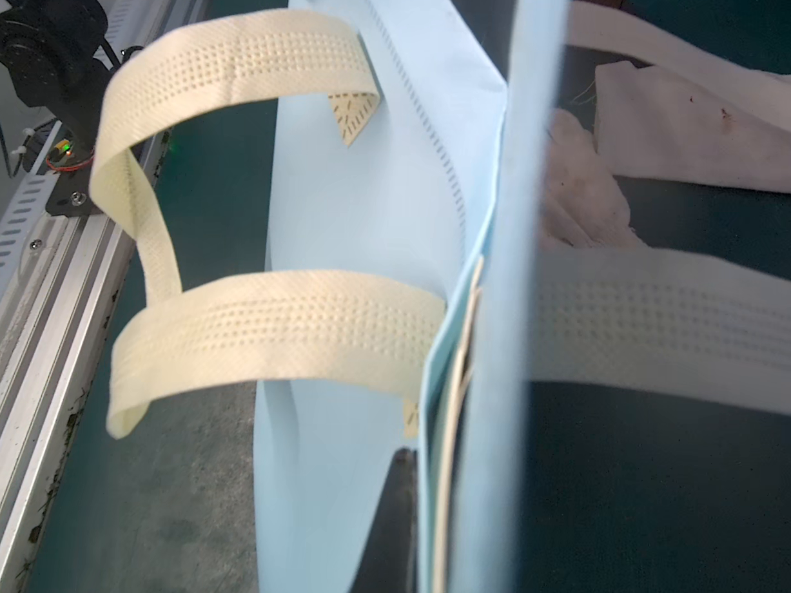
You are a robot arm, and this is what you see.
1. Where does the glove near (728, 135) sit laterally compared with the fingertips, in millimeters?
right by 273 mm
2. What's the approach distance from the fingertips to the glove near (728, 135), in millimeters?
311 mm
